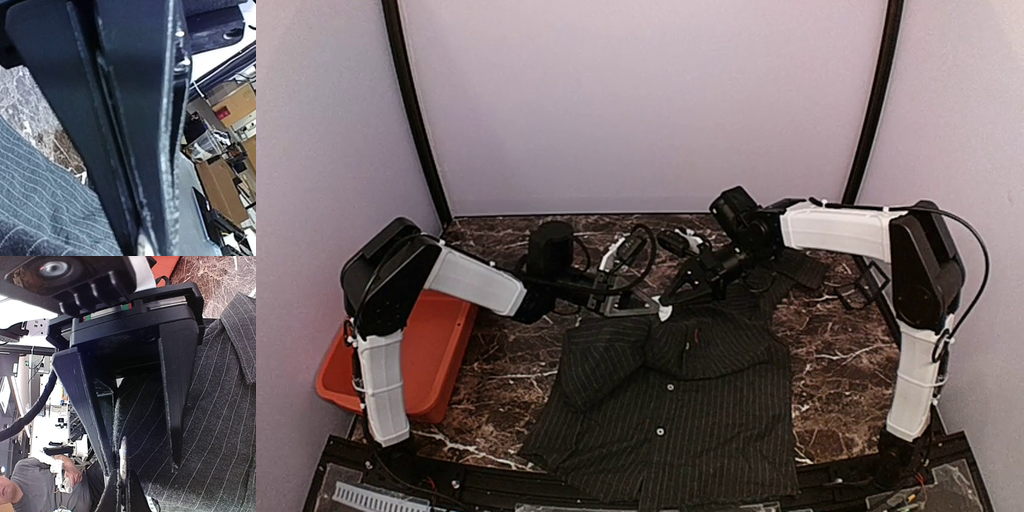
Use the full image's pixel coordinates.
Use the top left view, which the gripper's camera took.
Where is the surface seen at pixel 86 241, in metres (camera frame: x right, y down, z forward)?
(-0.046, 0.128, 0.361)

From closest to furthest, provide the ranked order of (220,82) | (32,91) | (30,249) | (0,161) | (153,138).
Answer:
(153,138) → (30,249) → (0,161) → (32,91) → (220,82)

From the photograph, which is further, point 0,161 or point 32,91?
point 32,91

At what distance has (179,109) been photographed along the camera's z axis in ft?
0.39

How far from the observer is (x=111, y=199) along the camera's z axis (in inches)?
3.34

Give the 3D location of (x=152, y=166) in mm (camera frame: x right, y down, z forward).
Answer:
(6, 10, 82)

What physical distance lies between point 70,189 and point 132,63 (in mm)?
343

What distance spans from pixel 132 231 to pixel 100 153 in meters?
0.02

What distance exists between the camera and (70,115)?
0.275ft

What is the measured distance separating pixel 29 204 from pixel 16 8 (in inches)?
10.75

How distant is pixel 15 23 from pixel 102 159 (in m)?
0.04

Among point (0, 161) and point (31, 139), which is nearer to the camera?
point (0, 161)

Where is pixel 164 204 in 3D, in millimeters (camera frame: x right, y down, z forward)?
(9, 20, 83)

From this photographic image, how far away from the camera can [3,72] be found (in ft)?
1.36

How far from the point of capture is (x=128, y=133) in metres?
0.08

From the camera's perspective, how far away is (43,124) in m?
0.43

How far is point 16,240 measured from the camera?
120 millimetres

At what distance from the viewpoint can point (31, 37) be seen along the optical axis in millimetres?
83

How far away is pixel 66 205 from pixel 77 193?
0.116ft

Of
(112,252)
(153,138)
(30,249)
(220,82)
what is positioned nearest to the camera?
(153,138)

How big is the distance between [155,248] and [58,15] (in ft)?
0.22

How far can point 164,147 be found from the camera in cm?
8.5

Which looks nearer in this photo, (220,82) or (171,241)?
(171,241)
